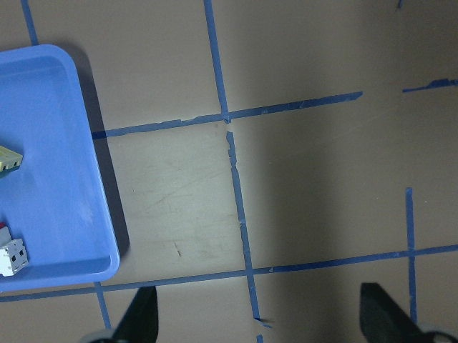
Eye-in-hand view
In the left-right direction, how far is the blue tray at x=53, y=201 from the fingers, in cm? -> 27.9 cm to the left
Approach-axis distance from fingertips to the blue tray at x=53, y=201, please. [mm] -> Approximately 330 mm
